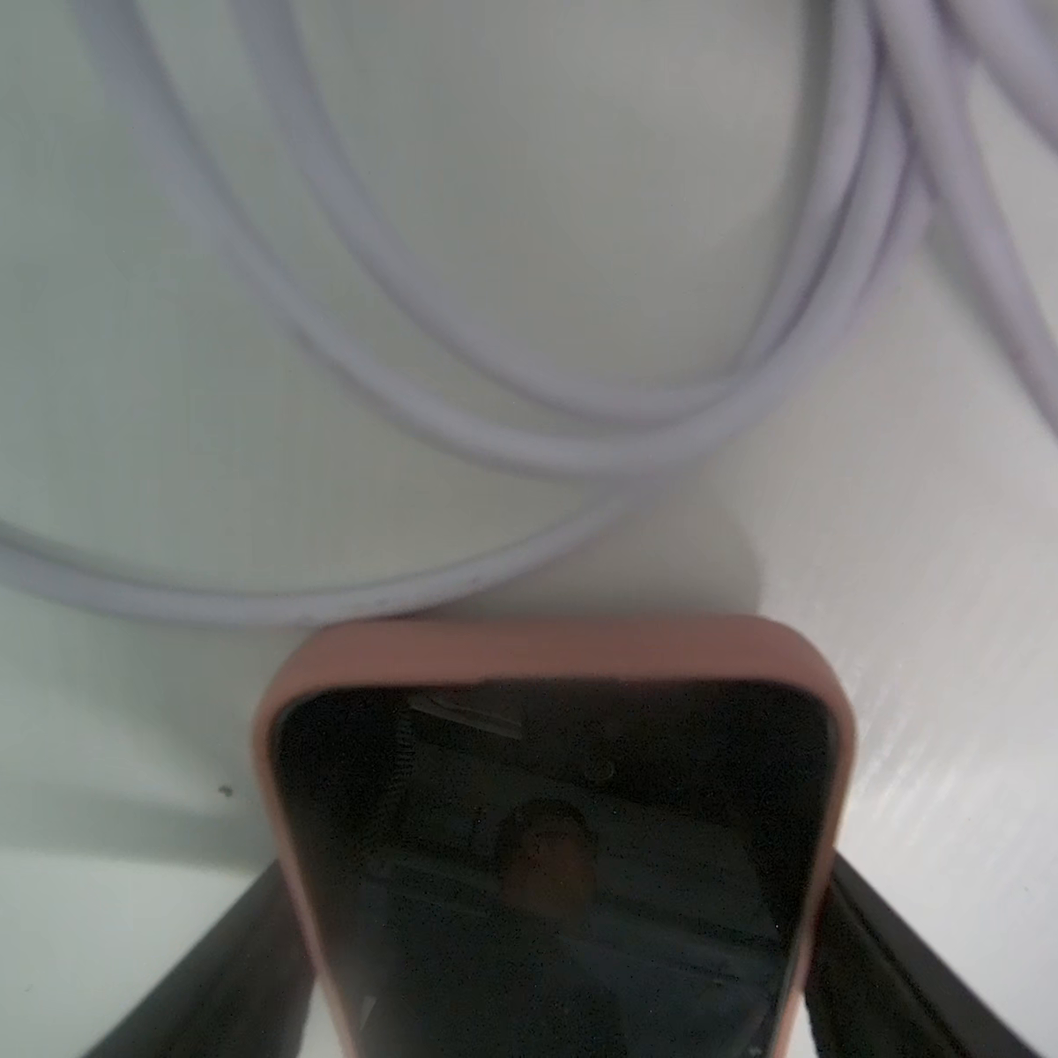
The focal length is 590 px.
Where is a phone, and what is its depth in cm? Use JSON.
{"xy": [577, 920], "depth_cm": 8.5}
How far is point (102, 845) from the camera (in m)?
0.09
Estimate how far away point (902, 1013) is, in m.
0.06
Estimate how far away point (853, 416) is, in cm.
7.6
